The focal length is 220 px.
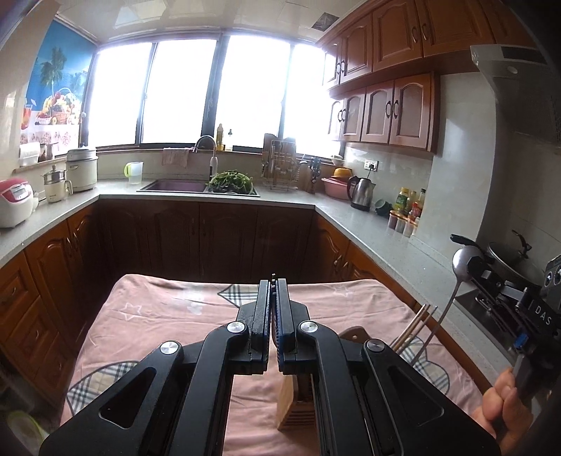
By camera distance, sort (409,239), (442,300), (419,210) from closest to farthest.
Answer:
1. (442,300)
2. (409,239)
3. (419,210)

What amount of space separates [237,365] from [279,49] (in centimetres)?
234.5

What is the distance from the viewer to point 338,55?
1.22 metres

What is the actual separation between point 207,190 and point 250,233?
0.41m

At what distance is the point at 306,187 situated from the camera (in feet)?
5.77

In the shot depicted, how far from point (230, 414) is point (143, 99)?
224.4 centimetres

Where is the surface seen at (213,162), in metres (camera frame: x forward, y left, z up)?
(1.549, 0.429, 0.512)

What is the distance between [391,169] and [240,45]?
5.794 feet

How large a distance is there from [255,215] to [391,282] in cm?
87.7

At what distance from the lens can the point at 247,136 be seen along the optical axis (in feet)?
6.01

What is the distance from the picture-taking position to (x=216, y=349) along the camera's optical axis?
0.220 feet

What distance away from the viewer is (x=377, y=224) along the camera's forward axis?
114.0 centimetres

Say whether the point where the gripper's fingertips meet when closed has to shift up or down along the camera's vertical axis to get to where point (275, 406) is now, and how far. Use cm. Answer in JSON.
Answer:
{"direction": "down", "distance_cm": 25.3}

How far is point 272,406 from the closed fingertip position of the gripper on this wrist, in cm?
28.5

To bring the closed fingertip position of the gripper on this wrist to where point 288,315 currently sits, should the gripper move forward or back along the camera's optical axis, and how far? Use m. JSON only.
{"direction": "back", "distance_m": 0.041}

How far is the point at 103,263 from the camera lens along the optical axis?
3.818ft

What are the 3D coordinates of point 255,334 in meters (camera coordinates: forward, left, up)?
(0.079, 0.006, -0.041)

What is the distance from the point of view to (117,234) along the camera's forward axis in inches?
46.46

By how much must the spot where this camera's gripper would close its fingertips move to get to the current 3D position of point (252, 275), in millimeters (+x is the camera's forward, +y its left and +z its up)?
(1353, 123, -278)

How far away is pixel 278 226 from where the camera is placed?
136.7 cm

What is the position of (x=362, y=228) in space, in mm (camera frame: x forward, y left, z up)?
(1025, -464, 8)

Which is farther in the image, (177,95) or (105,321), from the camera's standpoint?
(177,95)

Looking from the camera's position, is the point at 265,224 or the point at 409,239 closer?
the point at 409,239

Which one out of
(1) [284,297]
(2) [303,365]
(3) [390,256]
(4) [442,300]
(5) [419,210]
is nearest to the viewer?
(2) [303,365]

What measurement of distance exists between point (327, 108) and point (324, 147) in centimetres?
40.5

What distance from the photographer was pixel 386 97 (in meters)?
0.97

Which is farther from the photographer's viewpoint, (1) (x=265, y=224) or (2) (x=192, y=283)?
(1) (x=265, y=224)
